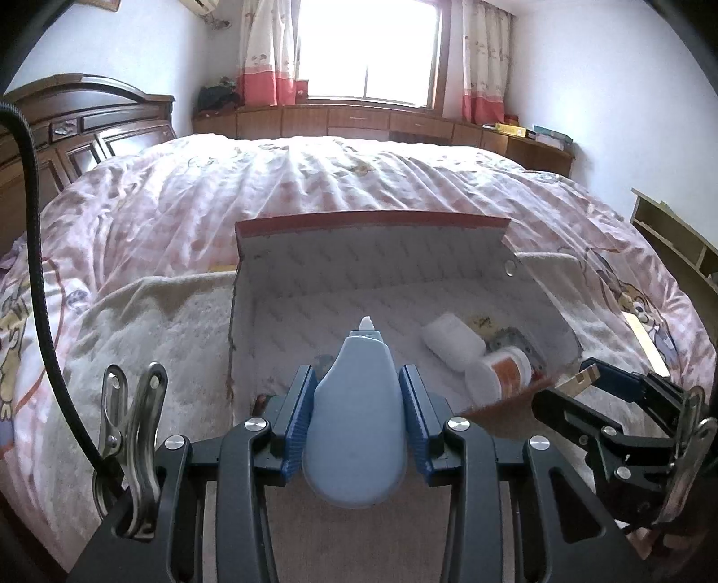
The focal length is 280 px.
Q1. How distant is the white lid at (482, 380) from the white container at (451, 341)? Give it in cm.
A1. Around 4.6 centimeters, point to point.

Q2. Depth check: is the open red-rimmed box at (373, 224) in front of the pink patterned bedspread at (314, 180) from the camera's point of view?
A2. yes

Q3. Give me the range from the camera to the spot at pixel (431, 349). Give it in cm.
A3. Around 23.4 centimeters.

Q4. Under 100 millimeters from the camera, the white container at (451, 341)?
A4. no

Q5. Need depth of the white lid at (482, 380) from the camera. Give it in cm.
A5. I'd say 18.6 centimeters.

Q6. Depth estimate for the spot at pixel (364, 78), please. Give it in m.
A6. Its depth is about 2.095 meters.

